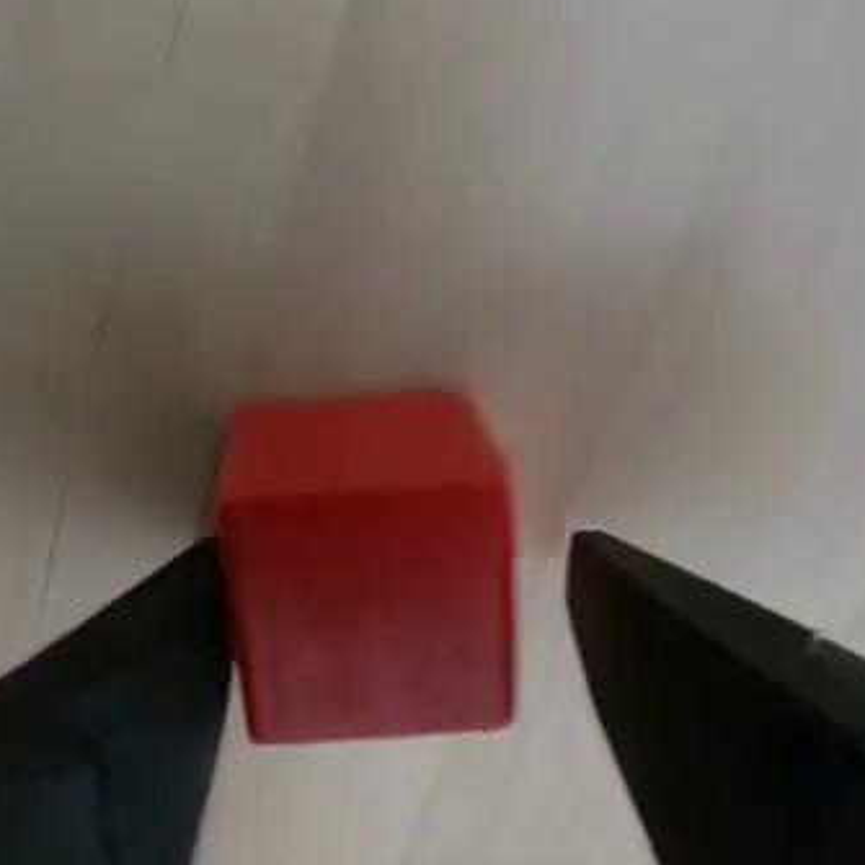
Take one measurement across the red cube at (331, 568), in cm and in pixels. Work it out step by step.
Physical size: about 2.9 cm
Edges: (226, 576), (514, 556)
Size in pixels = sqrt((514 - 226)^2 + (576 - 556)^2) = 289 px
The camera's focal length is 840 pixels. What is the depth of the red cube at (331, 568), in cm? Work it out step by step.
Depth = focal length * physical size / size in pixels = 840 * 2.9 / 289 = 8.4 cm
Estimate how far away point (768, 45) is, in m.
0.096
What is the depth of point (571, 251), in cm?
10.5
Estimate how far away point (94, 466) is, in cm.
11.5
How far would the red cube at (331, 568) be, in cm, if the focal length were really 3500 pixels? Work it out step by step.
Depth = focal length * physical size / size in pixels = 3500 * 2.9 / 289 = 35.1 cm
